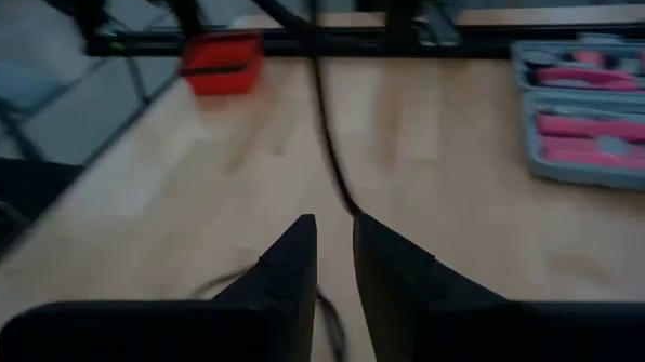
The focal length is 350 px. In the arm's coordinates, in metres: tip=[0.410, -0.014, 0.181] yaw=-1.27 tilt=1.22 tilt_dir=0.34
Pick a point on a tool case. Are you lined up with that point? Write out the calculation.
Tool case: at (581, 84)
Going straight down, the gripper lands: below the picture
Error right in the picture ≈ 0.300 m
Error up in the picture ≈ 0.298 m
Picture right, in the arm's axes = (cos(yaw), sin(yaw)) = (cos(-1.27), sin(-1.27)) = (0.296, -0.955)
Picture up, in the arm's axes = (-sin(yaw), cos(yaw)) = (0.955, 0.296)
Move = error right * picture right + error up * picture up = 0.300 * (0.296, -0.955) + 0.298 * (0.955, 0.296) = (0.373, -0.198) m
New position = tip + move = (0.410, -0.014) + (0.373, -0.198) = (0.783, -0.212) m
Distance to move = sqrt(0.373^2 + (-0.198)^2) = 0.422 m
Lined up (within 0.02 m)? 0.422 >= 0.02, so no
